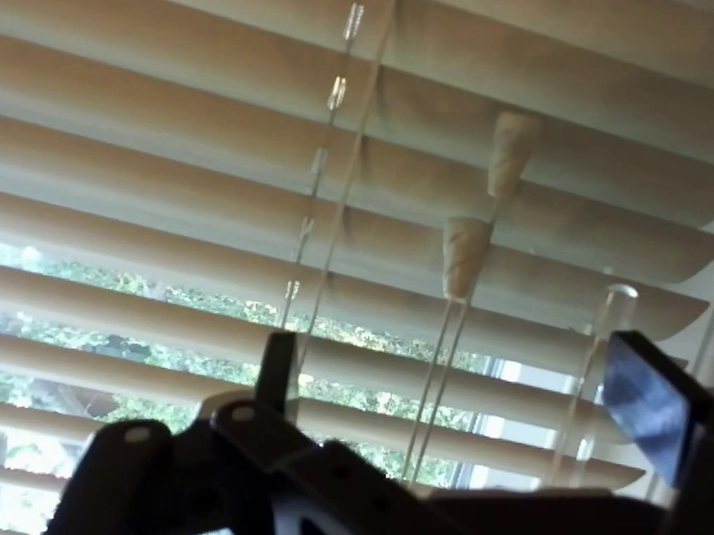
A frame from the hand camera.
Prompt: What's the depth to the point at (x=98, y=478)?
A: 95 mm
B: 61 mm
Response: A

Prompt: What's the depth to the point at (x=121, y=59)?
A: 73 mm
B: 249 mm
C: 110 mm
D: 165 mm
Response: D

Prompt: What's the depth to the point at (x=415, y=203)?
A: 183 mm
B: 91 mm
Response: A

